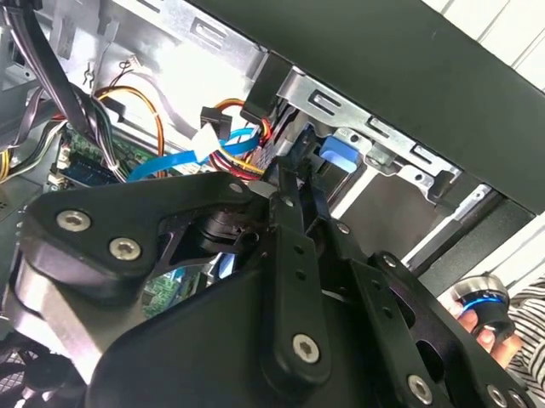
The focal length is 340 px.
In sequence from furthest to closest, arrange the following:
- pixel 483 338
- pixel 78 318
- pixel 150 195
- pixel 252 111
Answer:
1. pixel 483 338
2. pixel 252 111
3. pixel 150 195
4. pixel 78 318

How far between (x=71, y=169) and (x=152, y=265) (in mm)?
271

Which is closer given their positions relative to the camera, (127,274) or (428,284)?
(127,274)

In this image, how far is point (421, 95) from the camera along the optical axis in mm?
117

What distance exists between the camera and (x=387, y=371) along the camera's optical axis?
0.219 feet

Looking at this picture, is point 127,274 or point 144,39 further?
point 144,39

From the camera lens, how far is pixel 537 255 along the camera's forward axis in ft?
1.244

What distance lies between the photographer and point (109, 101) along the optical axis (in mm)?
292

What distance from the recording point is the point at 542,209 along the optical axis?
0.140m

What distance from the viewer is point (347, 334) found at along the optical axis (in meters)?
0.080

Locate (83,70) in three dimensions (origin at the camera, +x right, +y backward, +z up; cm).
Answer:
(-12.7, -22.7, 8.9)

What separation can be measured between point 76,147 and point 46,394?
0.237 metres

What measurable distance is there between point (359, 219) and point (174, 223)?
0.202 metres

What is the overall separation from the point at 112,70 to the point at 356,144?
0.750 feet

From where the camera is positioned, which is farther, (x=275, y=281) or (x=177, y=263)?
(x=177, y=263)

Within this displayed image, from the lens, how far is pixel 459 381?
0.083 metres

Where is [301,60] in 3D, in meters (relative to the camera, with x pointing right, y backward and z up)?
(0.010, -0.113, 0.048)

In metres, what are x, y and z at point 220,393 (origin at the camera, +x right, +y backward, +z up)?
(-0.009, -0.056, -0.032)

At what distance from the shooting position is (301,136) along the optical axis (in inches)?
6.19

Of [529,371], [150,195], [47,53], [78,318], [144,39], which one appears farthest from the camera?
[529,371]

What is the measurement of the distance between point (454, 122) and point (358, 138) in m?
0.036

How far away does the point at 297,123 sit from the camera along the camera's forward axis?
163 millimetres
